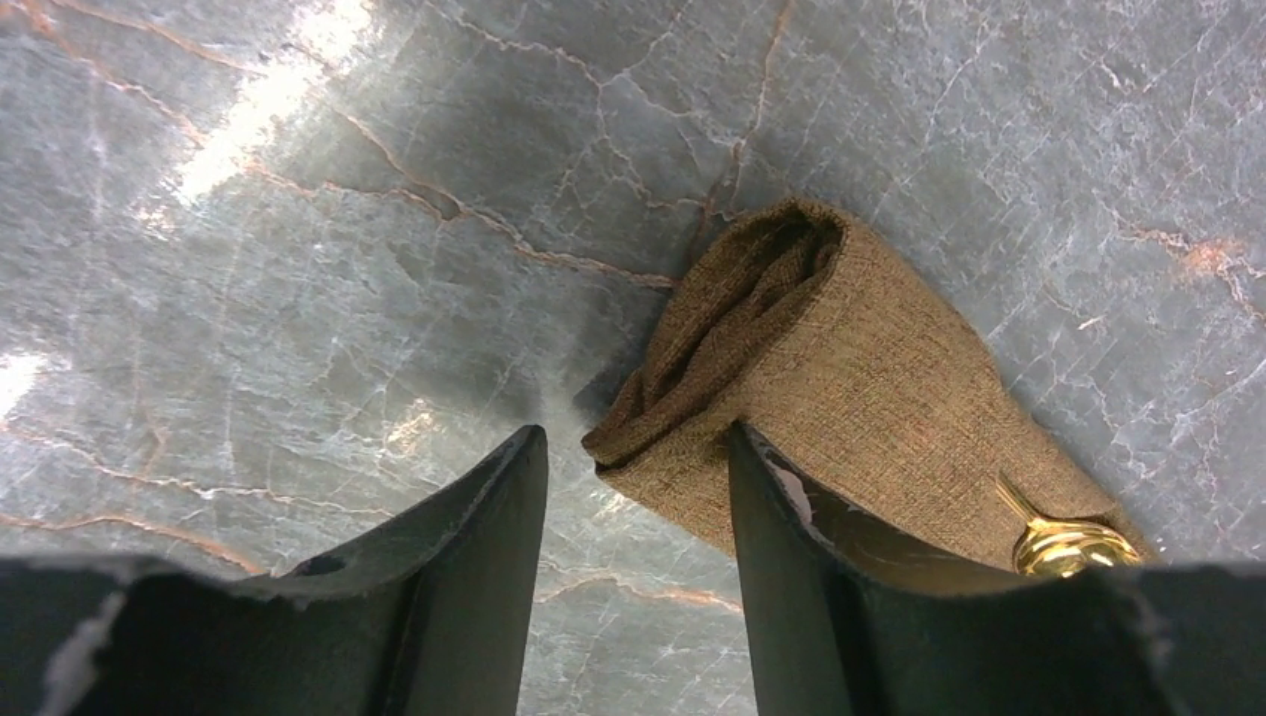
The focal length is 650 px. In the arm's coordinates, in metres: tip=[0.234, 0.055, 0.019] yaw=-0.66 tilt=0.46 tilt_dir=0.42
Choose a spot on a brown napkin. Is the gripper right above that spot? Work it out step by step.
Brown napkin: at (811, 343)
Where the gripper would land: (634, 440)
Offset right in the picture ≈ 0.036 m
Offset up in the picture ≈ 0.025 m
Picture right, in the arm's axes = (cos(yaw), sin(yaw)) = (cos(-0.66), sin(-0.66)) = (0.790, -0.613)
Picture up, in the arm's axes = (-sin(yaw), cos(yaw)) = (0.613, 0.790)
Move = offset right × picture right + offset up × picture up = 0.036 × (0.790, -0.613) + 0.025 × (0.613, 0.790) = (0.044, -0.002) m
New position = tip + move = (0.234, 0.055) + (0.044, -0.002) = (0.278, 0.053) m
Length of the move = √(0.044² + (-0.002)²) = 0.044 m
Lined up (within 0.02 m)? 0.044 ≥ 0.02, so no
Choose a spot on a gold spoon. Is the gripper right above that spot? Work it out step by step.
Gold spoon: at (1062, 545)
Where the gripper would land: (634, 440)
Offset right in the picture ≈ 0.138 m
Offset up in the picture ≈ -0.062 m
Picture right, in the arm's axes = (cos(yaw), sin(yaw)) = (cos(-0.66), sin(-0.66)) = (0.790, -0.613)
Picture up, in the arm's axes = (-sin(yaw), cos(yaw)) = (0.613, 0.790)
Move = offset right × picture right + offset up × picture up = 0.138 × (0.790, -0.613) + (-0.062) × (0.613, 0.790) = (0.071, -0.134) m
New position = tip + move = (0.234, 0.055) + (0.071, -0.134) = (0.305, -0.079) m
Length of the move = √(0.071² + (-0.134)²) = 0.152 m
Lined up (within 0.02 m)? 0.152 ≥ 0.02, so no
